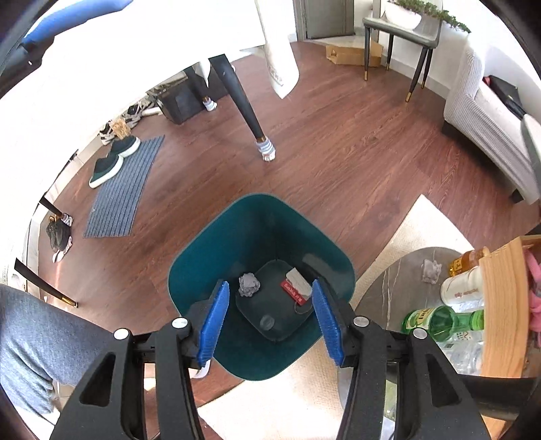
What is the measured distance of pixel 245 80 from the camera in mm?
1059

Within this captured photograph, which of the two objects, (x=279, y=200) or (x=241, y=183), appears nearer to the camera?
(x=279, y=200)

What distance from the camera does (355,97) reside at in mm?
855

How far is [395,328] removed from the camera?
1.075 feet

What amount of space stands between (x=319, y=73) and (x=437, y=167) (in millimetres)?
903

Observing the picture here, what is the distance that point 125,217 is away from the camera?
0.71 m

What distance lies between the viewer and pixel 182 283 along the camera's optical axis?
30.9 cm

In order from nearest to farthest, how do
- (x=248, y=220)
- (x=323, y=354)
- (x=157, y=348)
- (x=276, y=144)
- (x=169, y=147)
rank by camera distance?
(x=157, y=348) < (x=248, y=220) < (x=323, y=354) < (x=276, y=144) < (x=169, y=147)

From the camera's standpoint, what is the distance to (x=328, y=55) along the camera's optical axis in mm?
1112

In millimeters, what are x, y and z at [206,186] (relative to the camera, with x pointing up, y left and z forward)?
(149, 228, 708)

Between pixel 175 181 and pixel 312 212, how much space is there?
20.98 inches

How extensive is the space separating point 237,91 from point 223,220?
1.270 ft

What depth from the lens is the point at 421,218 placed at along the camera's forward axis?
0.55 meters

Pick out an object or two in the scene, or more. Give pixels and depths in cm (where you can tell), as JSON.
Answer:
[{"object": "bin", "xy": [260, 233], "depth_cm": 42.3}, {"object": "green bottle", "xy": [443, 320]}, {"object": "low bench", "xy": [402, 270], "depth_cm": 37.4}]

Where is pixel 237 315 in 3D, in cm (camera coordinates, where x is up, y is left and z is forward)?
(-22.1, 8.3, 48.9)

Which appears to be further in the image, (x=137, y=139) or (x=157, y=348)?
(x=137, y=139)

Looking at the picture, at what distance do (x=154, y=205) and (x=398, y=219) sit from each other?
2.835 feet

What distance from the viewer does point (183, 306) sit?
276 mm
